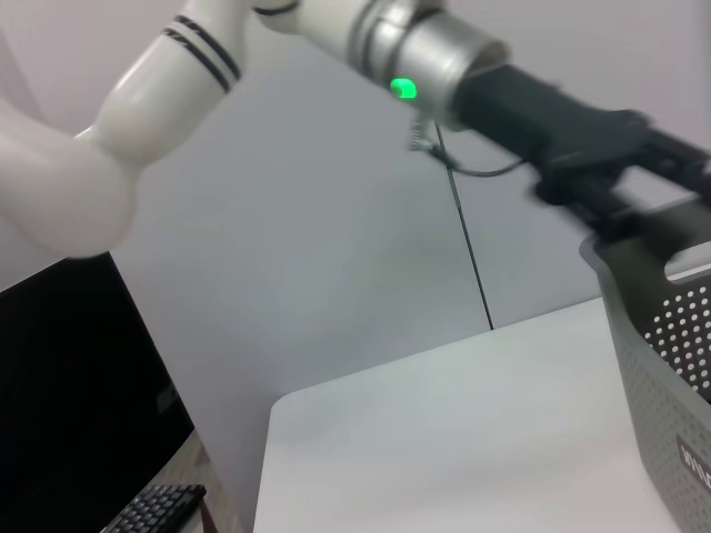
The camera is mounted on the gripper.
Looking at this photo, would you say the spot at pixel column 24, row 372 is nearer to the camera than the spot at pixel column 616, row 334? Yes or no?
no
Looking at this photo, would you say the spot at pixel column 519, row 232 is nearer to the camera than the spot at pixel column 121, row 137? Yes or no?
no
Looking at this photo, would you say the spot at pixel column 616, row 454 is nearer to the camera than the spot at pixel column 308, row 444? Yes or no?
yes
What's the range from the camera to the spot at pixel column 384, row 339?
around 85cm
What's the 3D distance the spot at pixel column 384, row 339 to the spot at pixel column 519, row 232?
around 21cm
